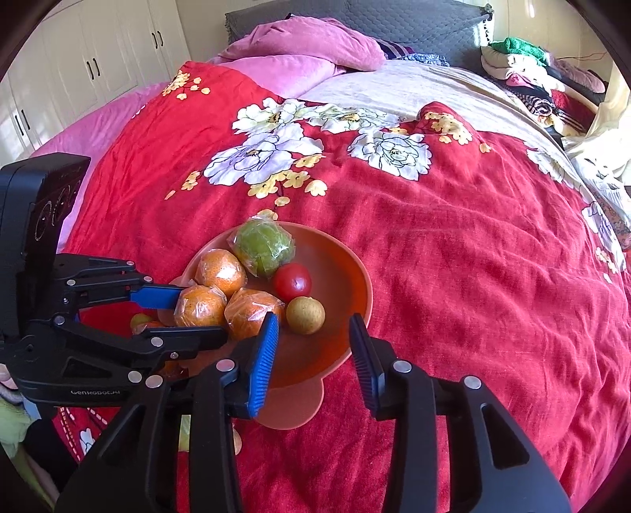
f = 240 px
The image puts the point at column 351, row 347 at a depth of 0.103 m.
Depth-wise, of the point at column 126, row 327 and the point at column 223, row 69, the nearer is the point at column 126, row 327.
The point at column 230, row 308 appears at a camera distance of 0.143 m.
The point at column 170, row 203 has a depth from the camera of 0.262 m.
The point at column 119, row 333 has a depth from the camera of 0.168 m.
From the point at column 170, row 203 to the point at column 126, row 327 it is 0.162 m.
